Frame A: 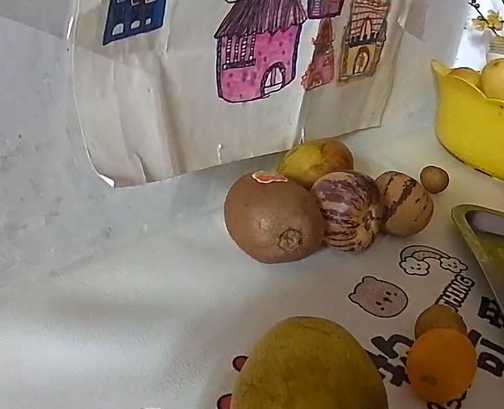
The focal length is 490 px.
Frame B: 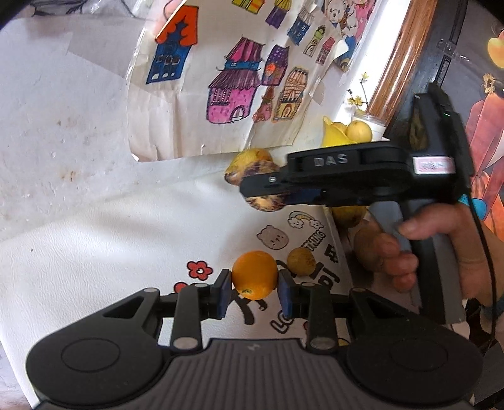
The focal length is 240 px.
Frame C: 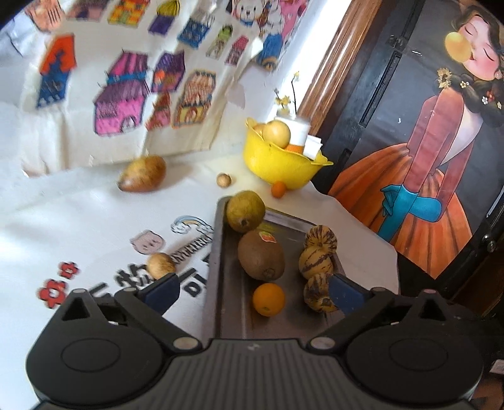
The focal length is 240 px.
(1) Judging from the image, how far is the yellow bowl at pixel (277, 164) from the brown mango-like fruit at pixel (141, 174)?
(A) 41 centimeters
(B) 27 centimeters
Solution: (B)
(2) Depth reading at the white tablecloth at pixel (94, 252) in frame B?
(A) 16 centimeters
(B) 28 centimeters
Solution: (A)
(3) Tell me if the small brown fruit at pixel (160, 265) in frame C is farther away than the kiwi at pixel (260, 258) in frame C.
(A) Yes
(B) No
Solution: (B)
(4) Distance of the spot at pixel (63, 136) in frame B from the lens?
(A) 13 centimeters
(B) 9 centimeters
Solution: (A)
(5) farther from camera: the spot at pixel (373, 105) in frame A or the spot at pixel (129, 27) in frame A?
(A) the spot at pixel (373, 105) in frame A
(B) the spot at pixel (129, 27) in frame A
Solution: (A)
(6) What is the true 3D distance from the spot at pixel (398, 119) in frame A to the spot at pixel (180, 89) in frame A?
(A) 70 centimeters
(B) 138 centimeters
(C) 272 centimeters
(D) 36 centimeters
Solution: (D)
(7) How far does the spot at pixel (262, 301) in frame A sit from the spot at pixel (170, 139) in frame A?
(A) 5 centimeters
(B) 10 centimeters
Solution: (B)
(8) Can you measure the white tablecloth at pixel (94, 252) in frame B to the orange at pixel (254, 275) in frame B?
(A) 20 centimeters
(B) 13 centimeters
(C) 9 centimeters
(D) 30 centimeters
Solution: (B)
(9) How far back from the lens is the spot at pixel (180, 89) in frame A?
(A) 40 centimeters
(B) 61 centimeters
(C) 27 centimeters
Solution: (C)
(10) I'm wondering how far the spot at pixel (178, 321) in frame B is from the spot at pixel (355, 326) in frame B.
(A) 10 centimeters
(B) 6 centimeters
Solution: (B)
